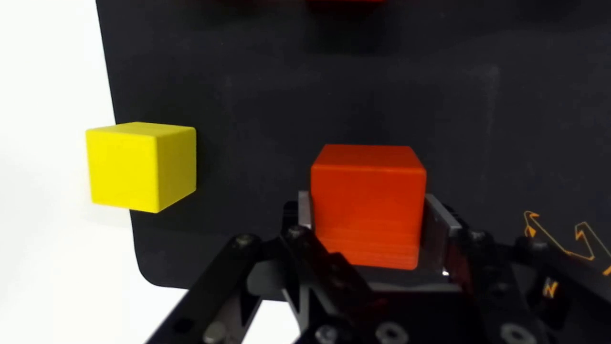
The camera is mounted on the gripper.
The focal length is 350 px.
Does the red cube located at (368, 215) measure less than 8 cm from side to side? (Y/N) Y
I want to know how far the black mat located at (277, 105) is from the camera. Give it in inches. 9.5
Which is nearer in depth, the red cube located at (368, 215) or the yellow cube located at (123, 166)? red cube
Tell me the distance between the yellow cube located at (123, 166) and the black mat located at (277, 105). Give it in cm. 10.5
